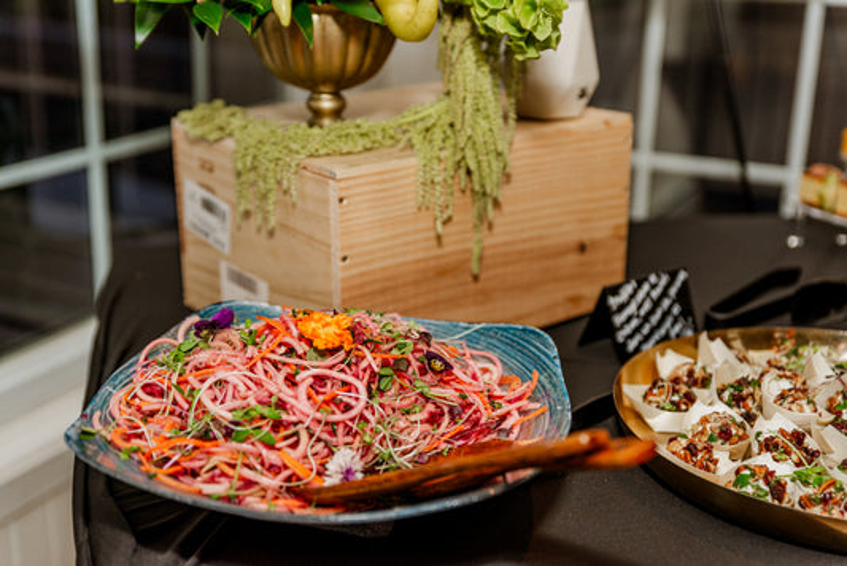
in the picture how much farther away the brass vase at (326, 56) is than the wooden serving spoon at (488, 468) The brass vase at (326, 56) is 36.9 centimetres farther back.
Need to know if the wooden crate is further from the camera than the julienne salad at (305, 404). yes
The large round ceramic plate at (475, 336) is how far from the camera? Approximately 116.9 centimetres.
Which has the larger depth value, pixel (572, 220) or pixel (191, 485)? It's pixel (572, 220).
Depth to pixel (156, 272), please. I'd say 159.6 centimetres.
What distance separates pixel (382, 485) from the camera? It's roughly 91.5 centimetres from the lens.
